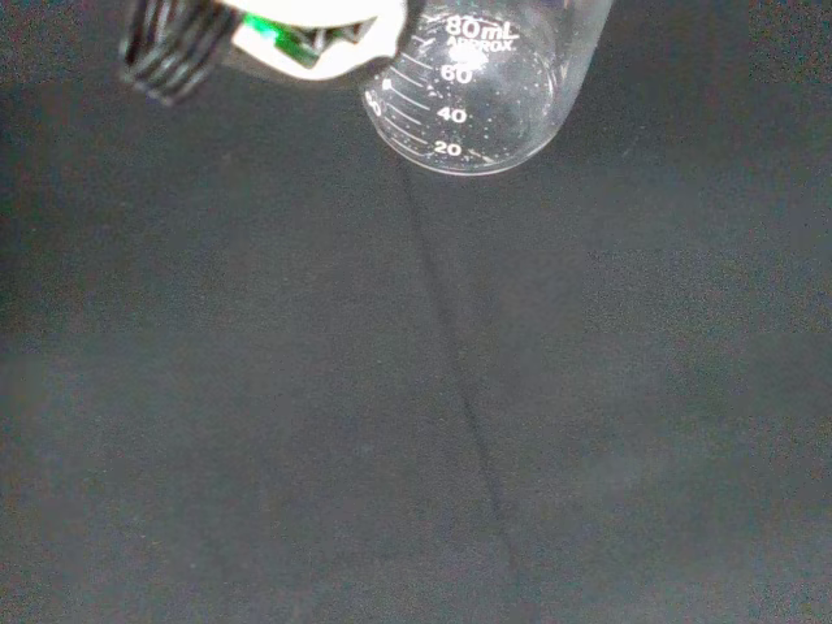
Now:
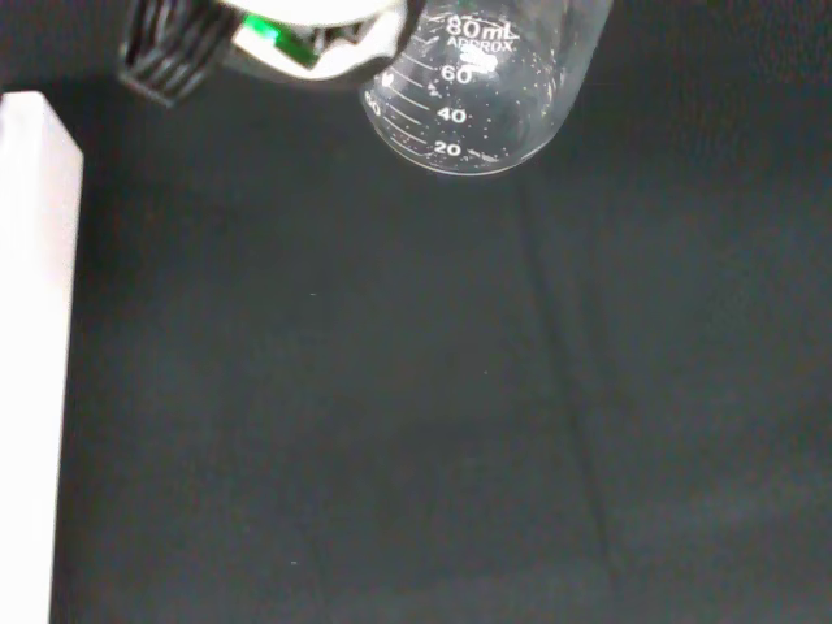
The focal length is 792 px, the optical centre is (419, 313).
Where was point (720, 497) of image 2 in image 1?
[610, 463]
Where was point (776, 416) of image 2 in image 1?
[659, 381]
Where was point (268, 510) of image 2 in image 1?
[164, 513]
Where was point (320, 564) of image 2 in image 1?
[219, 563]
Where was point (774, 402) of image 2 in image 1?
[656, 368]
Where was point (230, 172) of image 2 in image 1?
[109, 179]
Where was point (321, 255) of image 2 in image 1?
[206, 256]
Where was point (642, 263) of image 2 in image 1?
[524, 242]
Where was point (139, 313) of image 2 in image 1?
[22, 327]
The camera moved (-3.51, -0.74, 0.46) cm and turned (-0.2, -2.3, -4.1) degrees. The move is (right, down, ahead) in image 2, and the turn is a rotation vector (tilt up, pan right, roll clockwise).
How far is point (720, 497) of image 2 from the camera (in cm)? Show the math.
Same point in image 1: (610, 463)
Lens distortion: small
Corrected for the turn = (610, 463) rotated by (0.2, 2.3, 4.1) degrees = (633, 476)
Disparity in x = 633 - 720 = -87 px
Pixels from centre = 633 - 419 = 214 px
Depth = (focal length * move right - pixels from centre * move ahead) / disparity = (792 * (-3.51) - 214 * 0.46) / (-87) = (-2779.92 - 98.44) / (-87) = -2878.36 / (-87) = 33.1 cm
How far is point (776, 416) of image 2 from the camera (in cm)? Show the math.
Same point in image 1: (659, 381)
Lens distortion: small
Corrected for the turn = (659, 381) rotated by (0.2, 2.3, 4.1) degrees = (689, 397)
Disparity in x = 689 - 776 = -87 px
Pixels from centre = 689 - 419 = 270 px
Depth = (focal length * move right - pixels from centre * move ahead) / disparity = (792 * (-3.51) - 270 * 0.46) / (-87) = (-2779.92 - 124.2) / (-87) = -2904.12 / (-87) = 33.4 cm
